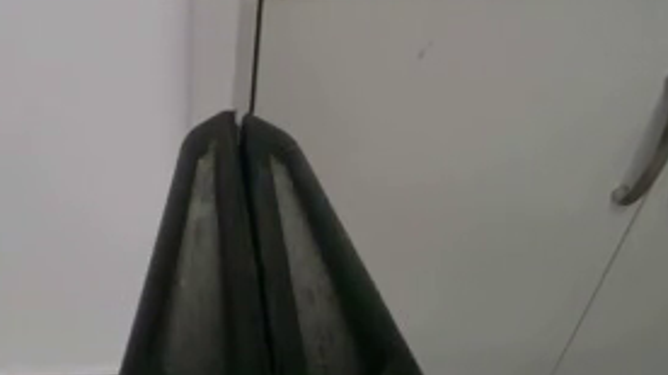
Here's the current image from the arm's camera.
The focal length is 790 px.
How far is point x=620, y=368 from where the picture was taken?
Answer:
It's roughly 69.0 cm from the lens.
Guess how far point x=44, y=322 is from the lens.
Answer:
About 93.4 cm.
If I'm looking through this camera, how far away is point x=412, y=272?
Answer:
Looks like 55.2 cm.
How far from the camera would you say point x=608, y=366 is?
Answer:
It's roughly 68.3 cm from the lens.
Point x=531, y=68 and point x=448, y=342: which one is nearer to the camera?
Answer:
That would be point x=531, y=68.
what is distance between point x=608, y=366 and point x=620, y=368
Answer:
Roughly 1.3 cm.
